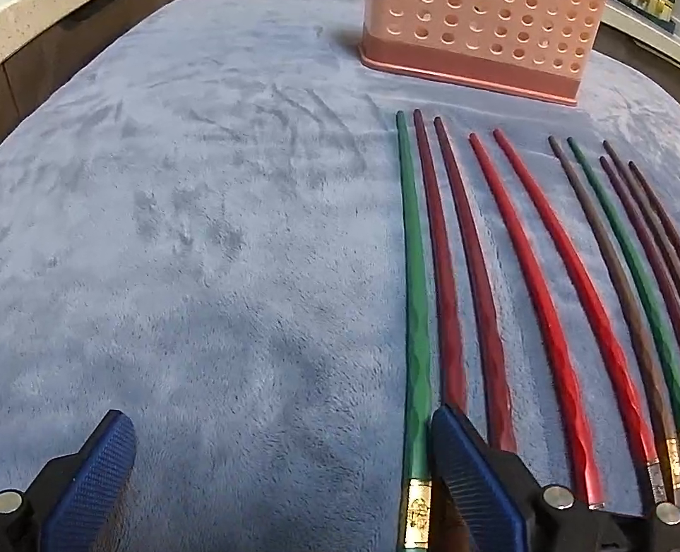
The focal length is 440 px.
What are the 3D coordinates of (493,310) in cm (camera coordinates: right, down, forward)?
(5.6, 1.2, 15.1)

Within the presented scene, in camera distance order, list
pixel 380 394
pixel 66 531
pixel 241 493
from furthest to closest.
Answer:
pixel 380 394 → pixel 241 493 → pixel 66 531

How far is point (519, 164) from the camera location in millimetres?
217

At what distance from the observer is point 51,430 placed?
0.103m

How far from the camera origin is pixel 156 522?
0.308ft

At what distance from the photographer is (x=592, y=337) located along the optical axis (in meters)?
0.152

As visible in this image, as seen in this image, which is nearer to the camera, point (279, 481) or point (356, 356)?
point (279, 481)

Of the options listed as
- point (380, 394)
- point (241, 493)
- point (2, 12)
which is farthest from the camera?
point (2, 12)

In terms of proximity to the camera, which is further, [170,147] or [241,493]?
[170,147]

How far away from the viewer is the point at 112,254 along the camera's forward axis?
0.150 metres

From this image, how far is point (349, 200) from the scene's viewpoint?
7.26 inches

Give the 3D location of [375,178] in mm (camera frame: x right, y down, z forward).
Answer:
(17, -45, 197)

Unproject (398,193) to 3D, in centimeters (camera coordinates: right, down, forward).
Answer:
(2.7, -3.7, 19.2)

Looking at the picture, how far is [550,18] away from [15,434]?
37.3 centimetres

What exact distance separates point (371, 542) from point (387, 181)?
14.9 centimetres

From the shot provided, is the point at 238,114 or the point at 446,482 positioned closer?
the point at 446,482

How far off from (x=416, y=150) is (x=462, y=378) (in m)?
0.128

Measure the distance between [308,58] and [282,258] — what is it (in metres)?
0.195

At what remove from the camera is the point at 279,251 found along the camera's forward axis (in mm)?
161

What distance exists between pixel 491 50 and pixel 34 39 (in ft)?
1.202

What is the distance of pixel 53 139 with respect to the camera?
0.198 meters

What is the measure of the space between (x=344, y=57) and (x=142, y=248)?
22.0cm

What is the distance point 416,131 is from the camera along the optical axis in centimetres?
22.8
